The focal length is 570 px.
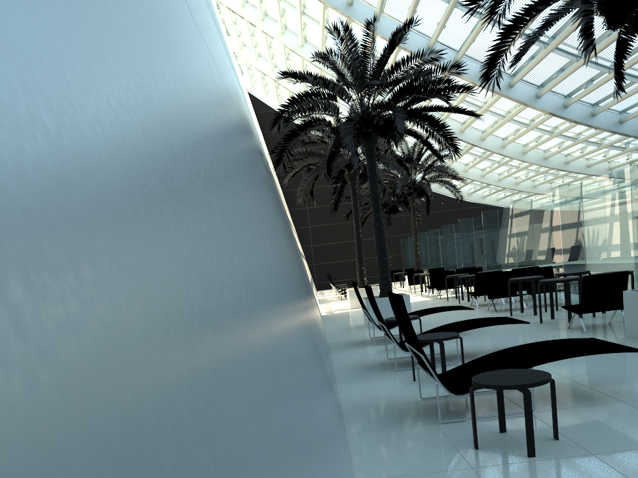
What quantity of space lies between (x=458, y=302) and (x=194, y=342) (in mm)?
15996

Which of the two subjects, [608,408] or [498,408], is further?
[608,408]

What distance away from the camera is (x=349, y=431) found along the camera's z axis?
4853 millimetres

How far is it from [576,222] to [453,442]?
32.6ft

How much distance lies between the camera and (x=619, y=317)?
9976 millimetres

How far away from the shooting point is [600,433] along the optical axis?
408 centimetres

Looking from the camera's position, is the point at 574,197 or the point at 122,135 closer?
the point at 122,135

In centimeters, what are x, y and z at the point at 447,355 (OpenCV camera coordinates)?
(186, 167, 807)

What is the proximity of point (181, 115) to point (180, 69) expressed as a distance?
48 centimetres

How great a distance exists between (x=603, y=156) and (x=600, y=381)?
2123 centimetres

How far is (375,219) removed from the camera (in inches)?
528

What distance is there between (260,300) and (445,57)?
1910 cm

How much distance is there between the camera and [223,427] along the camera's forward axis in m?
0.81

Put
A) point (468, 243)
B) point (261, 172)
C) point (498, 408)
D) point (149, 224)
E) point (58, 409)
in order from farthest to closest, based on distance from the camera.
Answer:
point (468, 243)
point (261, 172)
point (498, 408)
point (149, 224)
point (58, 409)

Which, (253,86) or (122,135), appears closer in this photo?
(122,135)

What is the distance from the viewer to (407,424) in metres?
4.85

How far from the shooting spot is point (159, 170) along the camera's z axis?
1060 mm

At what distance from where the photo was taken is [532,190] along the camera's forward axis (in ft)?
104

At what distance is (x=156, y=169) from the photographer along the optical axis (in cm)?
104

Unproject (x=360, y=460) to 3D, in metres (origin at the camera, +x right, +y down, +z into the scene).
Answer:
(0.31, 1.64, 4.05)

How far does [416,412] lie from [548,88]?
16019 mm

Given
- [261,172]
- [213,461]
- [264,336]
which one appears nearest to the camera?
[213,461]

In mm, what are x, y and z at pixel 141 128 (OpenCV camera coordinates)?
(-308, -188, 1044)
